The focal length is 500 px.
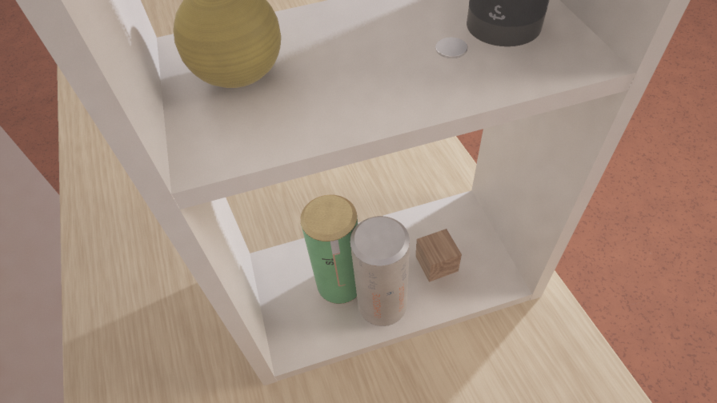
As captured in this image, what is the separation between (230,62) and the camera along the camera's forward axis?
0.289m

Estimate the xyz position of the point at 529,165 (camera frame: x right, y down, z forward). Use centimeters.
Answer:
(16.2, -3.5, 47.7)

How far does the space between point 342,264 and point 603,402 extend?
0.288 m

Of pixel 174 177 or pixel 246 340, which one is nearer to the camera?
pixel 174 177

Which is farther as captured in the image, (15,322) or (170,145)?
(15,322)

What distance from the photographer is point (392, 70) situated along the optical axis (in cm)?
32.7

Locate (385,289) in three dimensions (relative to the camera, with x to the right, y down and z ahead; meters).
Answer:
(0.025, 0.081, 0.466)

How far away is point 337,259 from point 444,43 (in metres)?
0.227

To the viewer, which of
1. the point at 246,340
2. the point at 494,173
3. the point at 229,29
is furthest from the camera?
the point at 494,173

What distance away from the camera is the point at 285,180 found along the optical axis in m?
0.292

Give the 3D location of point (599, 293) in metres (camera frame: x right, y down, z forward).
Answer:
(0.611, 0.234, 1.271)

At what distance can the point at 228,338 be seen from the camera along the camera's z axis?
1.811 feet

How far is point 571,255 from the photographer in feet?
4.406

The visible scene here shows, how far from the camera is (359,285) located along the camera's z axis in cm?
48.0

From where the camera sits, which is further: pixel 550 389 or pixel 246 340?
pixel 550 389

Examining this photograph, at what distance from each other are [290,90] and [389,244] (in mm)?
175

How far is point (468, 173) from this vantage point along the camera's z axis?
26.65 inches

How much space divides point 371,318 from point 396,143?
0.275 meters

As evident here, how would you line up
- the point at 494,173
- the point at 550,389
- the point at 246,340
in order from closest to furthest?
the point at 246,340
the point at 550,389
the point at 494,173

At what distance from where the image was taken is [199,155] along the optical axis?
290 millimetres

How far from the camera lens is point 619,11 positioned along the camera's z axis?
0.312 m

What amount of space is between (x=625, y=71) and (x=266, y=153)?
0.746 ft

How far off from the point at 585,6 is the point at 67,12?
311 mm
